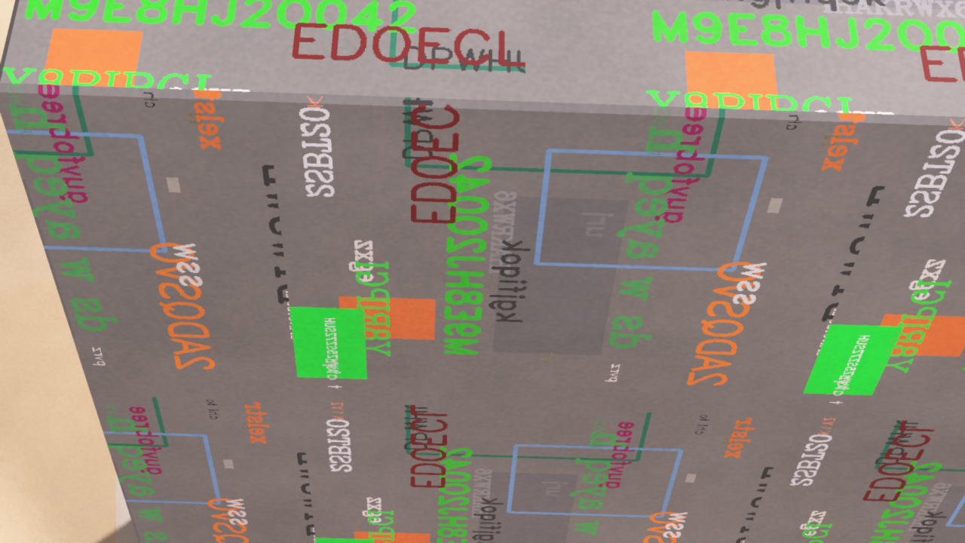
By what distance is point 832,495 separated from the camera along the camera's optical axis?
0.933ft

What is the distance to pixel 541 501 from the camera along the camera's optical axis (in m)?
0.29

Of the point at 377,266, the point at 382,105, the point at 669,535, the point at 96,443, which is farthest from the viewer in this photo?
the point at 96,443

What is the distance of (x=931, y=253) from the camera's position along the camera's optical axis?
223 mm

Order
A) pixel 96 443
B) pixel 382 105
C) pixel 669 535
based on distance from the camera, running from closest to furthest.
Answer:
pixel 382 105 < pixel 669 535 < pixel 96 443

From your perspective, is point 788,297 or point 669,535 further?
point 669,535

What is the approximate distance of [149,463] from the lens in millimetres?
278

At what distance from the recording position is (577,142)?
205 millimetres

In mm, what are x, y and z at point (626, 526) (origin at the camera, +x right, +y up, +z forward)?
(26, -45, 295)

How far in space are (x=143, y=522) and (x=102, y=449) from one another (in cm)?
12.2

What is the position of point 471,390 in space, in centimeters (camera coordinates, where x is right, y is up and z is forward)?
(-0.2, -1.8, 25.6)

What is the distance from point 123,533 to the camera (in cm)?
40.2

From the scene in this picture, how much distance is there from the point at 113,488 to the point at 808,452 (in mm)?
201

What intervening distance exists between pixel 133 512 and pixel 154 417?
36mm

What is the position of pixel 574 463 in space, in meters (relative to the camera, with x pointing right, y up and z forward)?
(0.015, -0.032, 0.276)

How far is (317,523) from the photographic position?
11.68 inches

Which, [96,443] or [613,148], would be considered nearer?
[613,148]

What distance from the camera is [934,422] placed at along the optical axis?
26.2 centimetres

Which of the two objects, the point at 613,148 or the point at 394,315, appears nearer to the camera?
the point at 613,148

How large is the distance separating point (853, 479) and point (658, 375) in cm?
4.9

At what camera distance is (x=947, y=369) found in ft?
0.82

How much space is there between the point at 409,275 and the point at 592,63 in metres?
0.04

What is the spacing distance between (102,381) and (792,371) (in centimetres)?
10.6
